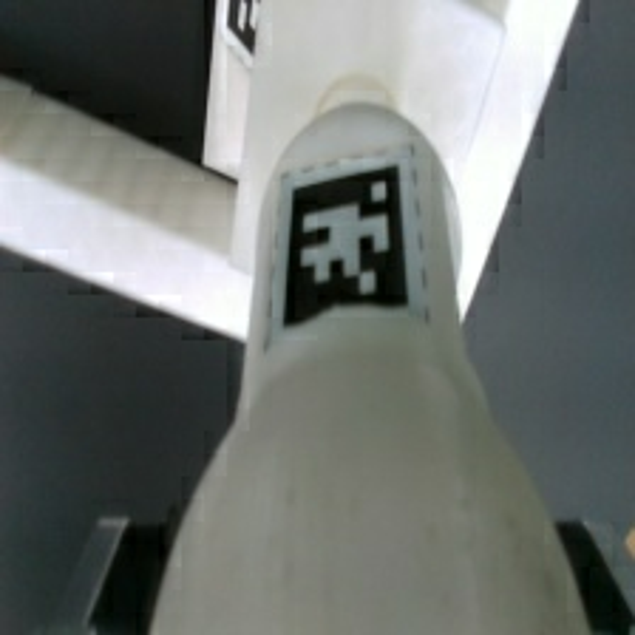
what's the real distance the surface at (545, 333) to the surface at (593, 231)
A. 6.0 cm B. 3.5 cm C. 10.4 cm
B. 3.5 cm
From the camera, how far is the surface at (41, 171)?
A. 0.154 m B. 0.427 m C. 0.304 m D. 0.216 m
A. 0.154 m
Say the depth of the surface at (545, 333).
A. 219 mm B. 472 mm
A. 219 mm
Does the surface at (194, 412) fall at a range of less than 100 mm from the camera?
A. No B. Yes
A. No
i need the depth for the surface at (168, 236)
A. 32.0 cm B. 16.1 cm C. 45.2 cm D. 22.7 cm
B. 16.1 cm
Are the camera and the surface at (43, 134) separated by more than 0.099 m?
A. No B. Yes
B. Yes
